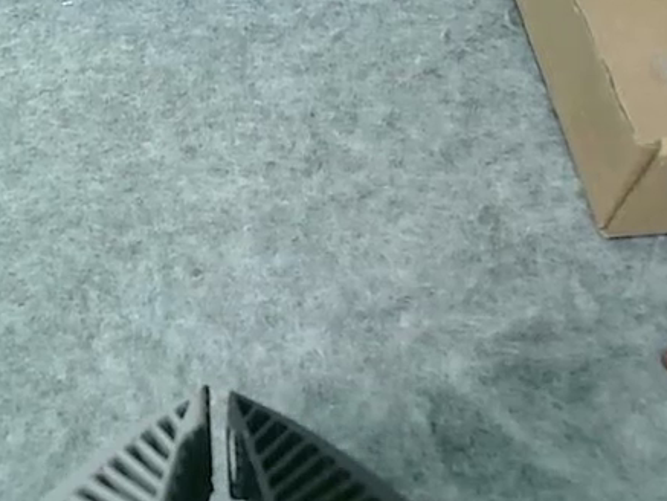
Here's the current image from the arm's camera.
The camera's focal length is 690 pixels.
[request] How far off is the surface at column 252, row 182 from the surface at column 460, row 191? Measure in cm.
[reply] About 6.1 centimetres, straight-line.
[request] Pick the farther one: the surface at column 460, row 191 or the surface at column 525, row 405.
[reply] That would be the surface at column 460, row 191.
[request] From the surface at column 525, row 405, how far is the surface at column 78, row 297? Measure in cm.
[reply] It's about 12.3 centimetres.
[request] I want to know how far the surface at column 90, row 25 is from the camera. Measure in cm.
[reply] The depth is 24.1 centimetres.
